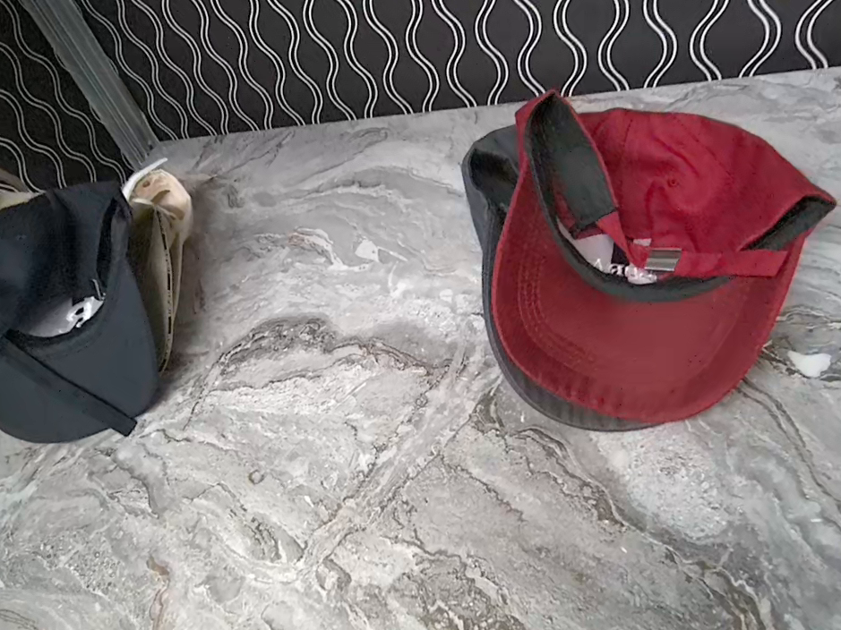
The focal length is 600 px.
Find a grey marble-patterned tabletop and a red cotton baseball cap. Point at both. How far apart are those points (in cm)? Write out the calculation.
Grey marble-patterned tabletop: at (467, 540), depth: about 37.3 cm
Red cotton baseball cap: at (636, 317), depth: about 40.0 cm
Difference across the image: about 17.6 cm
Depth difference = 40.0 - 37.3 = 2.7 cm
Straight-line distance = sqrt(difference across the image^2 + depth difference^2) = sqrt(17.6^2 + 2.7^2) = 17.8 cm
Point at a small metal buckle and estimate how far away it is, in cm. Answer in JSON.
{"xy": [658, 263], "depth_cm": 41.1}
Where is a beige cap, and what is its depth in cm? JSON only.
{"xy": [157, 242], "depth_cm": 58.1}
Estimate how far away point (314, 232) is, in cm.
64.5
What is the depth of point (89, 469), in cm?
53.0
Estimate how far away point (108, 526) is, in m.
0.480
